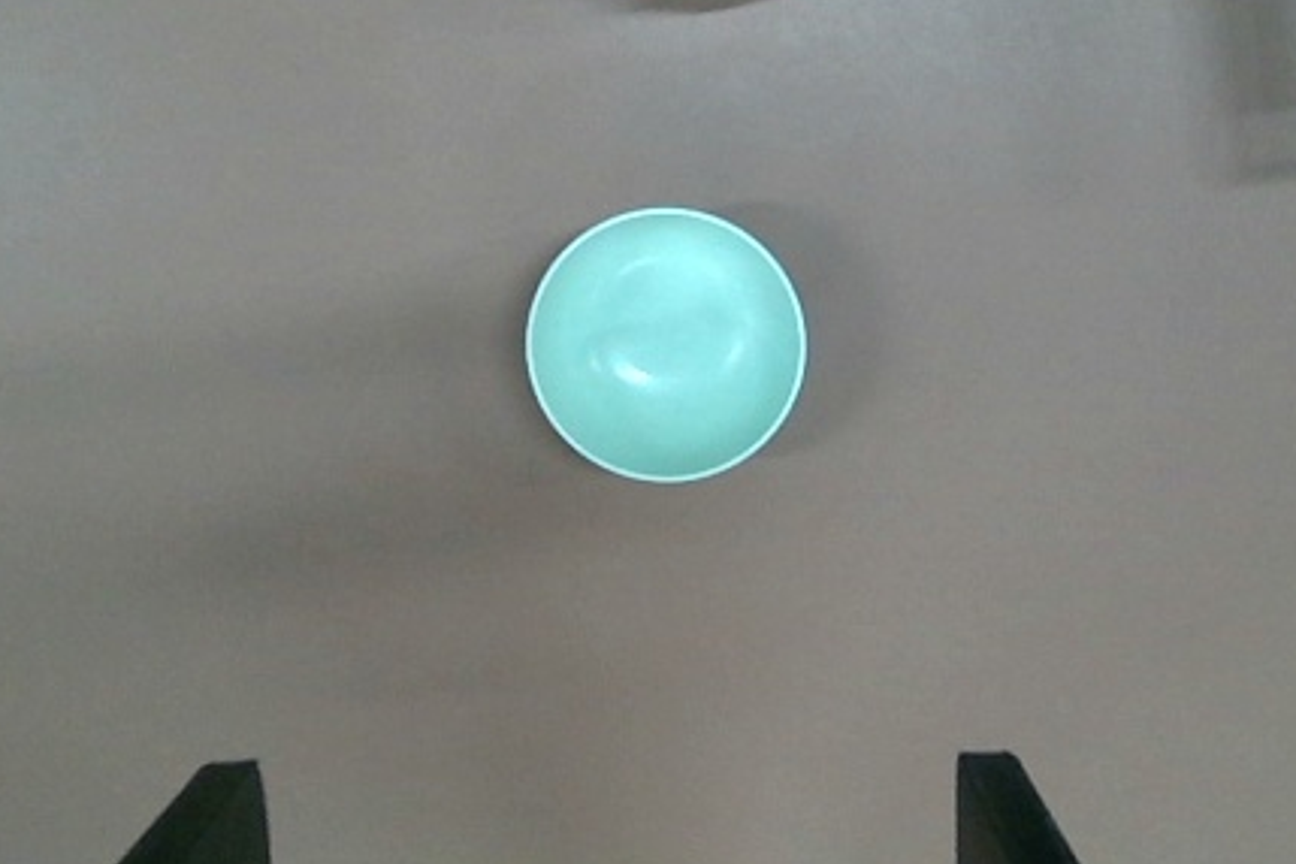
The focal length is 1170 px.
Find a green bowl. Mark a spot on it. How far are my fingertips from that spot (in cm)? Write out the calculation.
Where the fingertips would meet: at (613, 777), depth ≈ 16.4 cm
Green bowl: at (666, 318), depth ≈ 60.0 cm
Forward = object depth − fingertip depth = 60.0 − 16.4 = 43.6 cm
Right of the fingertips ≈ -0.2 cm
Down from the fingertips ≈ -7.7 cm
Total distance = √(forward² + right² + down²) = √(43.6² + (-0.2)² + (-7.7)²) = 44.3 cm
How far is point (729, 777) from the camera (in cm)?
65.5
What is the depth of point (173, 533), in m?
0.634
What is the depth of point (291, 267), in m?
0.605
